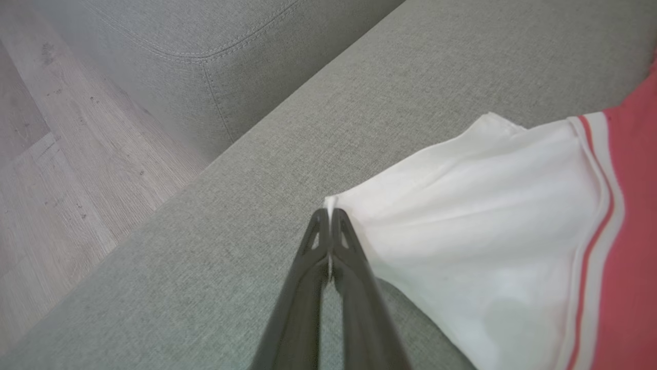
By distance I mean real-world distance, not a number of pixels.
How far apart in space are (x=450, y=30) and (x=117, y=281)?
0.301m

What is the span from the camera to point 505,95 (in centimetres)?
16.1

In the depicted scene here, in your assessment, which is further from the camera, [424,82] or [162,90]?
[162,90]

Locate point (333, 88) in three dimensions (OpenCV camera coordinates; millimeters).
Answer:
(4, -83, 194)

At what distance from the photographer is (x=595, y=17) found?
185 millimetres

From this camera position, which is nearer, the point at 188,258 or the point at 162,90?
the point at 188,258

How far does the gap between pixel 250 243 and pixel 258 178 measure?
45 mm

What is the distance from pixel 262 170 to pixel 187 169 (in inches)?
21.20

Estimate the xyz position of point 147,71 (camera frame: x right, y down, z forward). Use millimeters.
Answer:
(-213, -147, 288)

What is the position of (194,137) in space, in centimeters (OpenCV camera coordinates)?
(-17.7, -7.8, 33.2)

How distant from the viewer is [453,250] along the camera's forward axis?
12.3 cm

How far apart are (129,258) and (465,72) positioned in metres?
0.260

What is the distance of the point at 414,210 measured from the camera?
13.3 centimetres

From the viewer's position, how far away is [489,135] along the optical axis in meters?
0.150

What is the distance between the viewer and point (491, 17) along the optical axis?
0.650 feet

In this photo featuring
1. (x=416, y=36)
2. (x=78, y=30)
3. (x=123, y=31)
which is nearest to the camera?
(x=416, y=36)

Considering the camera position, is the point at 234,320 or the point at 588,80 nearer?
the point at 234,320

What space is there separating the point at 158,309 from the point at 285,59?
28.2 cm

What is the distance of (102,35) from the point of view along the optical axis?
31.0 cm

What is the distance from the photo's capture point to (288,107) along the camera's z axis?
195mm

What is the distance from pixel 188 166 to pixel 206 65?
16.45 inches

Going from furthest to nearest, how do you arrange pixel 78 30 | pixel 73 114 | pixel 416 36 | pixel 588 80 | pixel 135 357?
1. pixel 73 114
2. pixel 78 30
3. pixel 416 36
4. pixel 588 80
5. pixel 135 357

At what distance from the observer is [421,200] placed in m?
0.135
